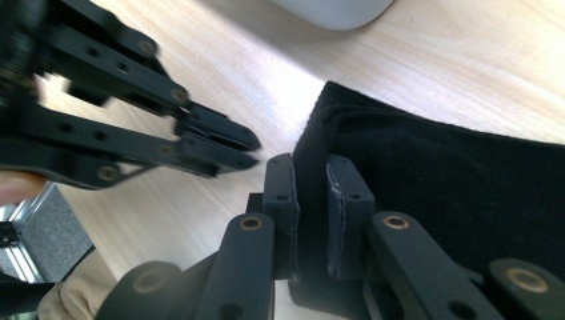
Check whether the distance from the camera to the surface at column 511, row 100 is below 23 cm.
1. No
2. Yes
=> 2
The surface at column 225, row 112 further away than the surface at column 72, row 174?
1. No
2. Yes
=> 2
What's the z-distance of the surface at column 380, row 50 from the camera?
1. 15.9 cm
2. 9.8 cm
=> 1
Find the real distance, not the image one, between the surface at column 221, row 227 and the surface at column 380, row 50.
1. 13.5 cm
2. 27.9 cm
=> 1
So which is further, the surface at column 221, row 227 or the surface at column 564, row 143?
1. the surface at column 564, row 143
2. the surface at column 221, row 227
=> 2
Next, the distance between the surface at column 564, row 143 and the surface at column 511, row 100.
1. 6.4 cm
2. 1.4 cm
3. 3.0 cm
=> 3
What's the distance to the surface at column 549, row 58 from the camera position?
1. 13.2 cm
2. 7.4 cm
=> 1
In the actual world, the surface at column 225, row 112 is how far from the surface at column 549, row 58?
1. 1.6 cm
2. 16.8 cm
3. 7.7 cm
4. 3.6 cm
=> 2
